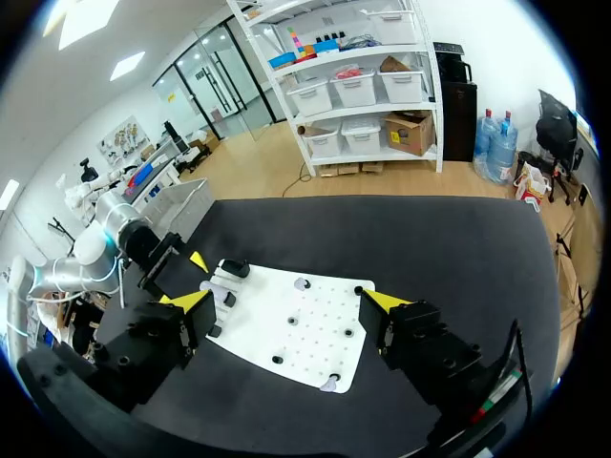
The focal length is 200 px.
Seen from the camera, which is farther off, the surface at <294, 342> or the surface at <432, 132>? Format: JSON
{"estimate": "surface at <432, 132>"}

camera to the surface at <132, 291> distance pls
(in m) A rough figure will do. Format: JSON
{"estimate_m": 0.47}

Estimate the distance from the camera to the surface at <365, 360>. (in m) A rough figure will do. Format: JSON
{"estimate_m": 0.19}

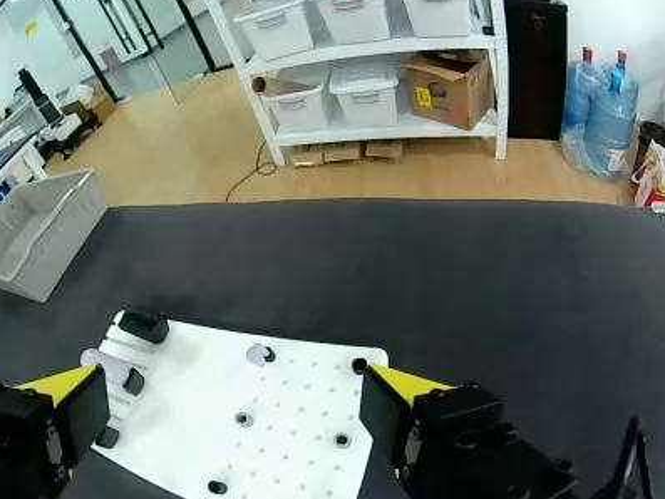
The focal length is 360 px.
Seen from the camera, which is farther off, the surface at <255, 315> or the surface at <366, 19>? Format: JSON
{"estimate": "surface at <366, 19>"}

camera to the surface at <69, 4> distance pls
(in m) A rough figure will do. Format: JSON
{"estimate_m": 2.46}

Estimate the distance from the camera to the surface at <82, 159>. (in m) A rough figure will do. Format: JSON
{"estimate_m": 2.67}

